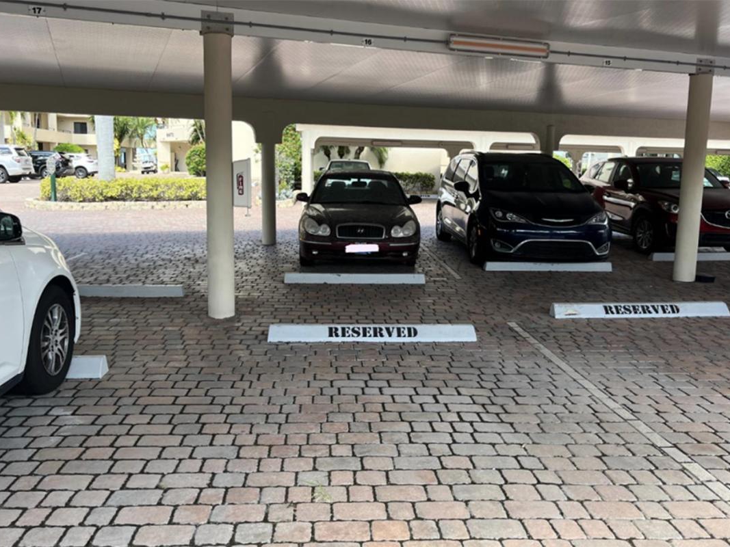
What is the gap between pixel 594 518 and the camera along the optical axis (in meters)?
3.12

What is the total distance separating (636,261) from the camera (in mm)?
11326

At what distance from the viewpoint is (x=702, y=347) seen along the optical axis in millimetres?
6125

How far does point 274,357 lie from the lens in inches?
219

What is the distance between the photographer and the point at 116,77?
10.0m

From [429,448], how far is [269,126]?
946 centimetres

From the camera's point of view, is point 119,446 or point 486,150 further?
point 486,150

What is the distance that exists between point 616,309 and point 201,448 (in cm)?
518

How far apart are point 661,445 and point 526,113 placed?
11.4m

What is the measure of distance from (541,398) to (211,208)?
397 centimetres

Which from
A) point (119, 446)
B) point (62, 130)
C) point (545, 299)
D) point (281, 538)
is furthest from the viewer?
point (62, 130)

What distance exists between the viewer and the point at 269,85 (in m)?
10.8

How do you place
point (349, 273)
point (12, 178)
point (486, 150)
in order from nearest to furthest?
point (349, 273), point (486, 150), point (12, 178)

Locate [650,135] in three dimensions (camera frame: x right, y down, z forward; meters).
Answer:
(6.87, -3.34, 15.59)

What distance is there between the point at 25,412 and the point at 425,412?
2684 mm

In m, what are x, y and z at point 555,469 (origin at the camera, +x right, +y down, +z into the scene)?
(1.06, 1.10, 3.61)

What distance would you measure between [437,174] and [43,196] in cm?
2003

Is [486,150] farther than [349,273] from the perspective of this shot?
Yes

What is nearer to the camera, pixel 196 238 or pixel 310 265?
pixel 310 265

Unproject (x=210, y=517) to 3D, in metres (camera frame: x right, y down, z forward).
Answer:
(-0.74, 1.16, 3.05)

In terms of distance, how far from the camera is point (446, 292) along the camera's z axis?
8.47 meters

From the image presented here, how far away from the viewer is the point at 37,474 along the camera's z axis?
3438 mm

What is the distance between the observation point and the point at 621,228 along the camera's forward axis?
1282cm
